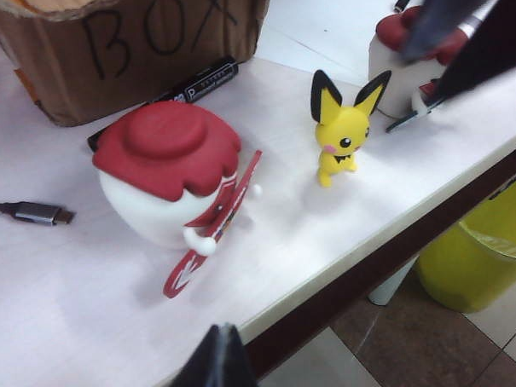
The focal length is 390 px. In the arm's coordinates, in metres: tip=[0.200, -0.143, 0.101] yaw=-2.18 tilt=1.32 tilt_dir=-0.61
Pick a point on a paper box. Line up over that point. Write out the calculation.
Paper box: at (97, 46)
Spot straight below the gripper: below the picture
Offset right in the picture: about -0.101 m
Offset up in the picture: about 0.200 m
Picture right, in the arm's axes = (cos(yaw), sin(yaw)) = (cos(-2.18), sin(-2.18)) = (-0.572, -0.820)
Picture up, in the arm's axes = (-sin(yaw), cos(yaw)) = (0.820, -0.572)
Move = offset right * picture right + offset up * picture up = -0.101 * (-0.572, -0.820) + 0.200 * (0.820, -0.572) = (0.222, -0.032) m
New position = tip + move = (0.200, -0.143) + (0.222, -0.032) = (0.422, -0.175) m
Length of the move = sqrt(0.222^2 + (-0.032)^2) = 0.224 m
Lined up before moving (within 0.02 m)? 0.224 >= 0.02, so no
